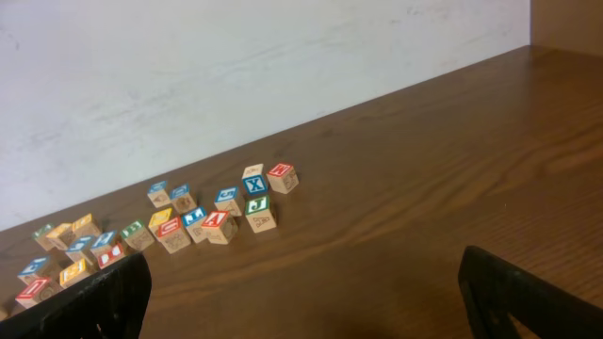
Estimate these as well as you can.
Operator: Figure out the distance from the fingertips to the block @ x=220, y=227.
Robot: 29 cm
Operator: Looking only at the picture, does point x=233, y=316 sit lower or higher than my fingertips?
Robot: lower
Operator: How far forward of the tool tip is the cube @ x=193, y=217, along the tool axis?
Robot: 26 cm
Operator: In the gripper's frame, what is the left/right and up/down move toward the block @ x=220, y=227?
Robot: 10 cm left, 15 cm down
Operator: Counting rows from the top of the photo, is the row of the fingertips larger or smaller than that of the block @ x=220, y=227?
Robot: larger
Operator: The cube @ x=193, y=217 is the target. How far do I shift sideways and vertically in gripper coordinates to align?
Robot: 14 cm left, 15 cm down
